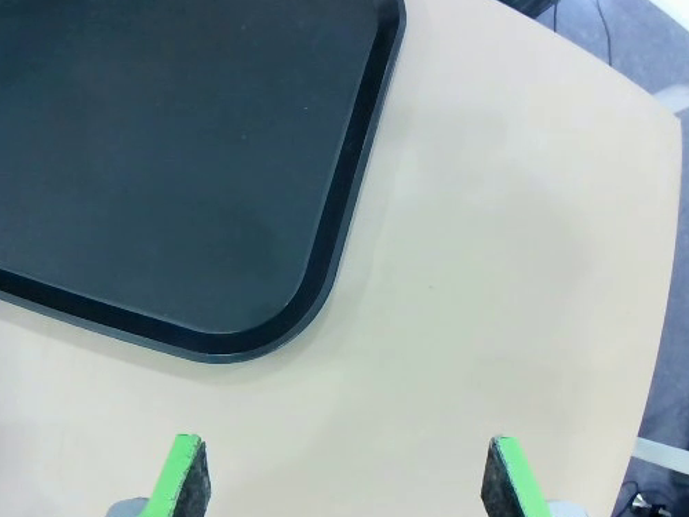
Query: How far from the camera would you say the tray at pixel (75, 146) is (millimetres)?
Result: 241mm
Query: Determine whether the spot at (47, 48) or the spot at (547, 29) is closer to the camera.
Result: The spot at (47, 48)
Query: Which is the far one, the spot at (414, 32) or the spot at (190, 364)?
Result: The spot at (414, 32)
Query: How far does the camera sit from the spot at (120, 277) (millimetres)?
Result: 241mm
